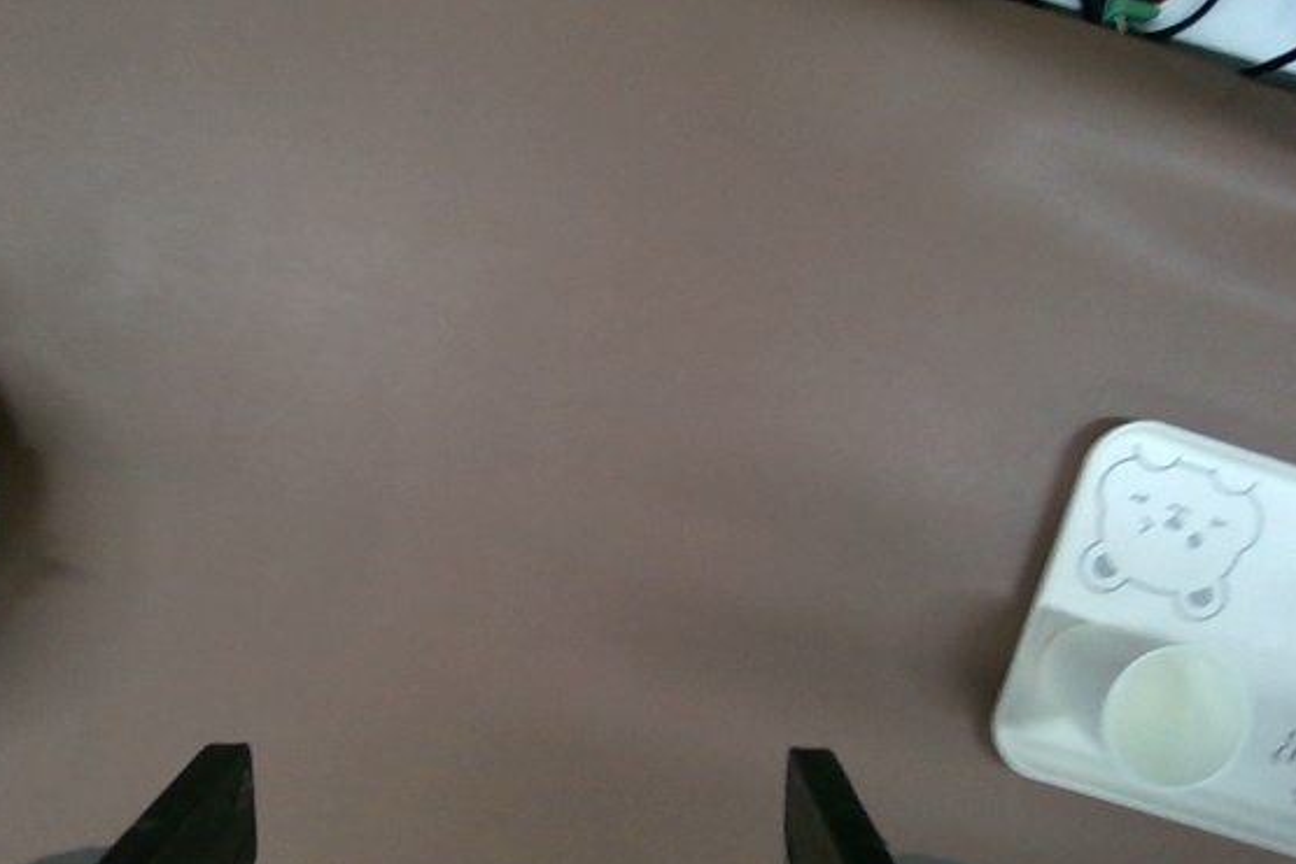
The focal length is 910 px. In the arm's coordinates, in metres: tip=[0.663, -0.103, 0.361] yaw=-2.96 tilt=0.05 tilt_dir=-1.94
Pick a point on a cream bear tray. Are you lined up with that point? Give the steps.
Cream bear tray: pixel (1157, 695)
Going straight down, the gripper lands at: (544, 532)
Gap right in the picture ≈ 0.310 m
Gap up in the picture ≈ -0.079 m
Picture right, in the arm's axes = (cos(yaw), sin(yaw)) = (cos(-2.96), sin(-2.96)) = (-0.984, -0.181)
Picture up, in the arm's axes = (-sin(yaw), cos(yaw)) = (0.181, -0.984)
Move = gap right × picture right + gap up × picture up = 0.310 × (-0.984, -0.181) + (-0.079) × (0.181, -0.984) = (-0.319, 0.022) m
Target = tip + move = (0.663, -0.103) + (-0.319, 0.022) = (0.344, -0.081) m
Distance to move = √((-0.319)² + 0.022²) = 0.320 m
Lined up (within 0.02 m)? 0.320 ≥ 0.02, so no
